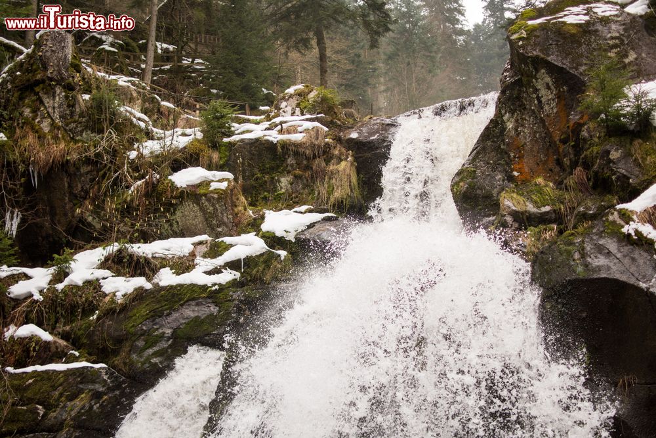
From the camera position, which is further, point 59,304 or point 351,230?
point 351,230

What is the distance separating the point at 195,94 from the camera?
48.5 ft

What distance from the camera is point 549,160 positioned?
21.6 feet

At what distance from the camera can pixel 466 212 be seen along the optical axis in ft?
22.1

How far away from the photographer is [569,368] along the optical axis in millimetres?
4105

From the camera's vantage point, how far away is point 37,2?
38.8 feet

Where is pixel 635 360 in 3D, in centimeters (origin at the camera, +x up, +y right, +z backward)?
(-144, 314, -377)

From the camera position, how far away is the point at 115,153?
7.18 meters

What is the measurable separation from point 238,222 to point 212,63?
10439mm

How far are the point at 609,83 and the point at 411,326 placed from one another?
4362mm

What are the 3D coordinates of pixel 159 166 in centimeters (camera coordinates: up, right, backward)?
(105, -336, -739)

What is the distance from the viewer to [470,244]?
6004 mm

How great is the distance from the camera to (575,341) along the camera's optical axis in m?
4.20

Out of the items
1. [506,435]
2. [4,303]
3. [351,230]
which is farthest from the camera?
[351,230]

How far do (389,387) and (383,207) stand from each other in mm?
4149

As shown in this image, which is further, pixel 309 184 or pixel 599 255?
pixel 309 184

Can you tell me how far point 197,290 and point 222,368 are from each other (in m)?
1.20

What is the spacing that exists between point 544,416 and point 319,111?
7873 mm

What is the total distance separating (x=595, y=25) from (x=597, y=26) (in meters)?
0.04

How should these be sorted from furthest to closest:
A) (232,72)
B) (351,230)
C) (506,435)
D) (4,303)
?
(232,72)
(351,230)
(4,303)
(506,435)

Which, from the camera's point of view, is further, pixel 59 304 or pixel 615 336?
pixel 59 304

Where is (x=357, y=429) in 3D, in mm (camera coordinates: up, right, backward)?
(-2412, 342, -4234)

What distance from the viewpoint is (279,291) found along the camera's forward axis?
5828 millimetres
